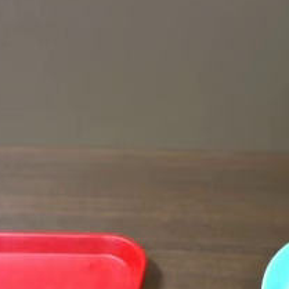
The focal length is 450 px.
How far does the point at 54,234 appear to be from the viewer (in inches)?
18.44

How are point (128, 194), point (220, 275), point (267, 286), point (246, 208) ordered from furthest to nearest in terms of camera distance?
point (128, 194) > point (246, 208) > point (220, 275) > point (267, 286)

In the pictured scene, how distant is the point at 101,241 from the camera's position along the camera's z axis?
424 millimetres

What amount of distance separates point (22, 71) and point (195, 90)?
0.749 feet

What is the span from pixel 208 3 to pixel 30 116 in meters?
0.289

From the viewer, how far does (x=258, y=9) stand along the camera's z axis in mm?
541

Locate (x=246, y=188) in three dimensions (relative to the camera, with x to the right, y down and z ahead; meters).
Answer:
(0.120, 0.052, 0.515)

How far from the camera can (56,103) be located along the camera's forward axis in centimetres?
64.7

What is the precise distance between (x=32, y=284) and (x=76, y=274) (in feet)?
0.116

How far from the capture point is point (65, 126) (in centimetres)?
65.8

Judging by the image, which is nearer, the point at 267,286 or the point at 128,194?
the point at 267,286

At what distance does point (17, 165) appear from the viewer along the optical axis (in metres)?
0.627

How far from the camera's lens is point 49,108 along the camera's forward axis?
0.653 m

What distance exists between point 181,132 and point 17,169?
0.215 meters

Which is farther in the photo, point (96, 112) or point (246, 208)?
point (96, 112)

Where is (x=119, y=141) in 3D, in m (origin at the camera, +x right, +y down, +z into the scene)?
(-0.031, -0.003, 0.649)

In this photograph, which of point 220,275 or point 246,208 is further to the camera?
point 246,208

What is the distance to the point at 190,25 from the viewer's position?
1.860 ft

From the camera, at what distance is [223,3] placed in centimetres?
54.7

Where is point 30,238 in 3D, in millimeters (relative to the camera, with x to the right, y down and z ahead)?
(-101, 87, 440)

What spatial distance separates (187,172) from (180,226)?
0.123 meters

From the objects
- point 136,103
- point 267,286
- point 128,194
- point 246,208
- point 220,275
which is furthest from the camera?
point 136,103

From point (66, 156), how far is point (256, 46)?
0.291 meters
